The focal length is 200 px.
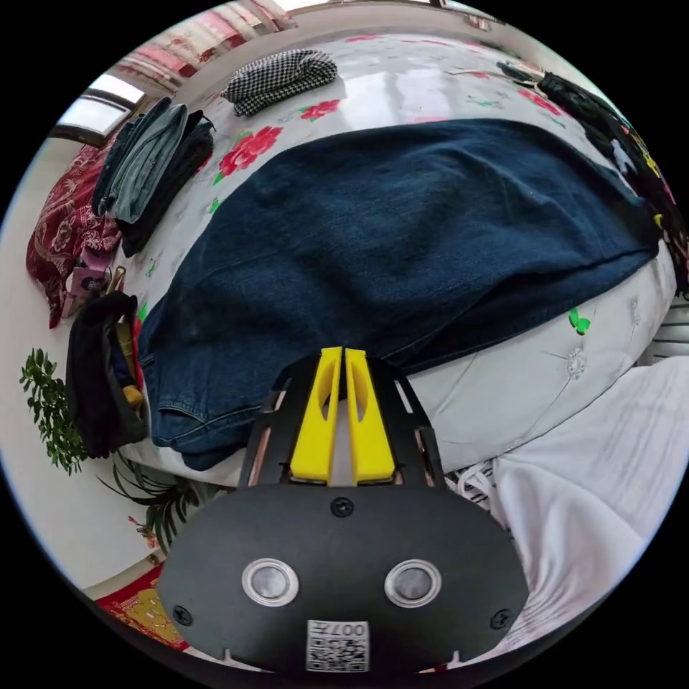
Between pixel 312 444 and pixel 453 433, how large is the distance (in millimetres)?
186

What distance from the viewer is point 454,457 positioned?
0.193 m

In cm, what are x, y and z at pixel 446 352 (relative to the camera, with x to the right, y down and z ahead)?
(9.8, 0.2, 18.6)

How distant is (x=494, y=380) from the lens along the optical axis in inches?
7.07

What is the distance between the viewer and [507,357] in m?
0.175

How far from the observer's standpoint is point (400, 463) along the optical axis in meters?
0.064

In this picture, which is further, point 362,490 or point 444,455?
point 444,455

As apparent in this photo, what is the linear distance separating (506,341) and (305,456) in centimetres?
21.9

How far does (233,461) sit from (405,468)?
12.87 inches

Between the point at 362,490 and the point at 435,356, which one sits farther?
the point at 435,356

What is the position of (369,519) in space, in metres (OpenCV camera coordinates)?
(0.006, 0.046, 0.043)

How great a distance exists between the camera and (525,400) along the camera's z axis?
168 mm

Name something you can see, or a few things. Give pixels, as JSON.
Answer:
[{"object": "black bag", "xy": [100, 373]}, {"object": "dark blue jeans", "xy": [402, 237]}, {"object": "plant", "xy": [47, 409]}, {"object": "checked garment", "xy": [280, 79]}]

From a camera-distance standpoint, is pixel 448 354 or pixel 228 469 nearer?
pixel 448 354

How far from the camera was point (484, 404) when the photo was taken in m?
0.182

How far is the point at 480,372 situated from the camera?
0.184m

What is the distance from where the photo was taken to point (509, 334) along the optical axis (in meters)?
0.171

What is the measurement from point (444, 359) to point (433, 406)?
2.04 inches
